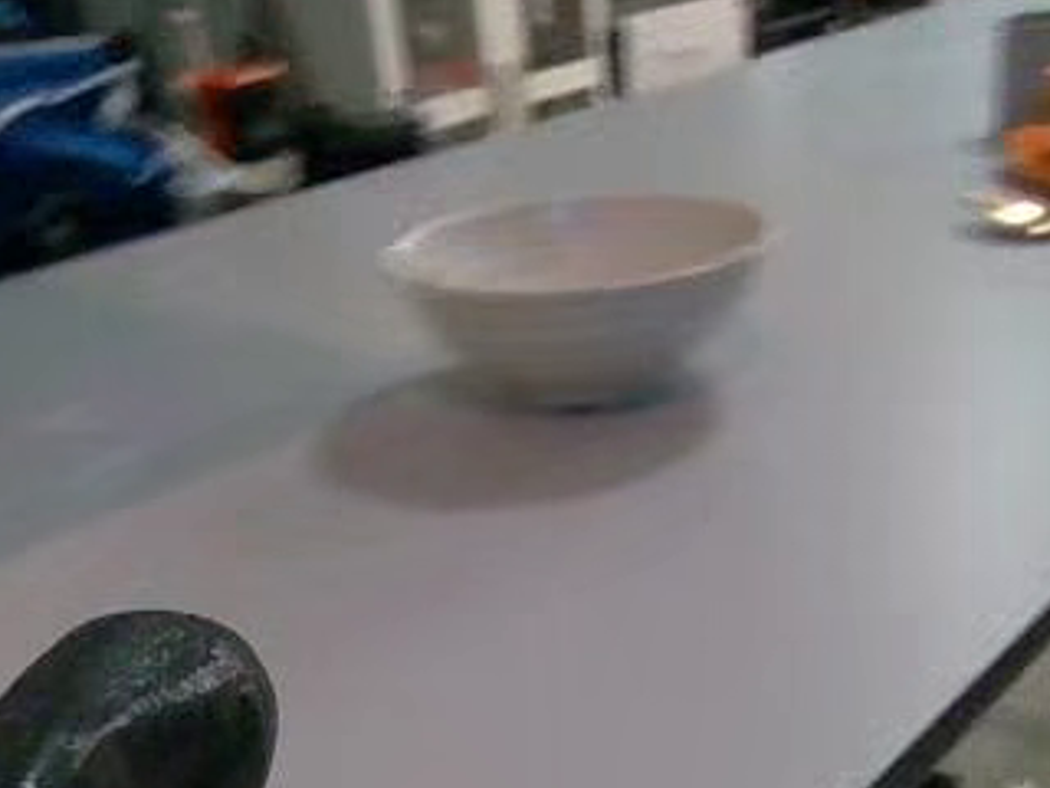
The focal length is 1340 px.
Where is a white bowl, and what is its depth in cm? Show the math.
Pixel: (520, 297)
Endpoints: (428, 315), (739, 291)
Size in the image = √((739 - 428)² + (315 - 291)²) = 312 px
Real size ≈ 11.1 cm
Depth = focal length × real size / size in the image = 1340 × 11.1 / 312 = 47.7 cm
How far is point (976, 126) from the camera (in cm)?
89.0
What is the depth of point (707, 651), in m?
0.36
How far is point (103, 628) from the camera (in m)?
0.09
